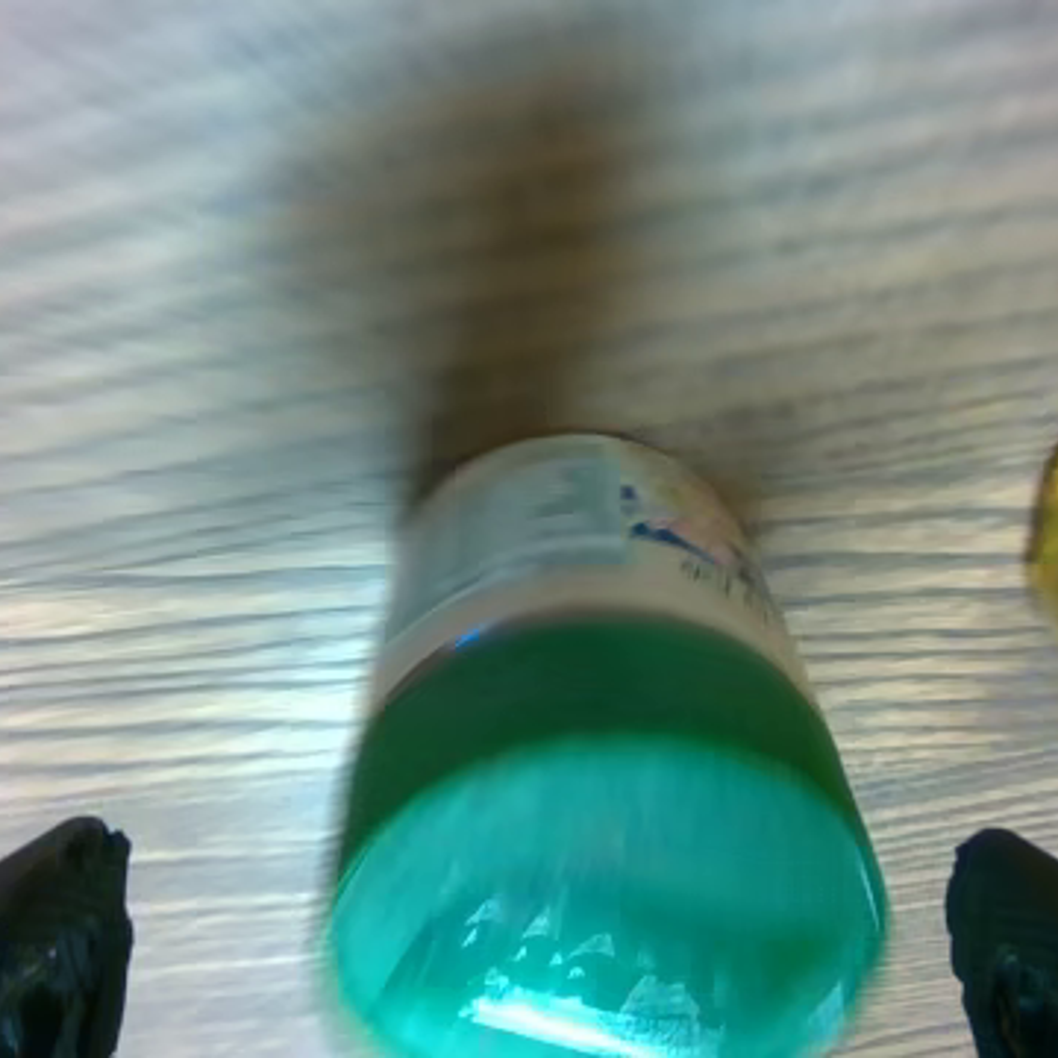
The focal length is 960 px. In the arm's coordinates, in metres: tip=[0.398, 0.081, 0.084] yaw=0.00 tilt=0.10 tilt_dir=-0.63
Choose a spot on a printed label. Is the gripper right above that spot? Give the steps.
Printed label: pixel (568, 527)
Going straight down, the gripper lands at: (560, 849)
Gap right in the picture ≈ 0.004 m
Gap up in the picture ≈ 0.014 m
Picture right, in the arm's axes = (cos(yaw), sin(yaw)) = (cos(0.00), sin(0.00)) = (1.000, 0.000)
Picture up, in the arm's axes = (-sin(yaw), cos(yaw)) = (0.000, 1.000)
Move = gap right × picture right + gap up × picture up = 0.004 × (1.000, 0.000) + 0.014 × (0.000, 1.000) = (0.004, 0.014) m
New position = tip + move = (0.398, 0.081) + (0.004, 0.014) = (0.402, 0.095) m
Length of the move = √(0.004² + 0.014²) = 0.015 m
Lined up (within 0.02 m)? 0.015 < 0.02, so yes
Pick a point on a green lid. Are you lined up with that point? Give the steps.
Green lid: pixel (609, 897)
Going straight down, the gripper lands at: (560, 849)
Gap right in the picture ≈ 0.005 m
Gap up in the picture ≈ -0.005 m
Picture right, in the arm's axes = (cos(yaw), sin(yaw)) = (cos(0.00), sin(0.00)) = (1.000, 0.000)
Picture up, in the arm's axes = (-sin(yaw), cos(yaw)) = (0.000, 1.000)
Move = gap right × picture right + gap up × picture up = 0.005 × (1.000, 0.000) + (-0.005) × (0.000, 1.000) = (0.005, -0.005) m
New position = tip + move = (0.398, 0.081) + (0.005, -0.005) = (0.403, 0.076) m
Length of the move = √(0.005² + (-0.005)²) = 0.007 m
Lined up (within 0.02 m)? 0.007 < 0.02, so yes
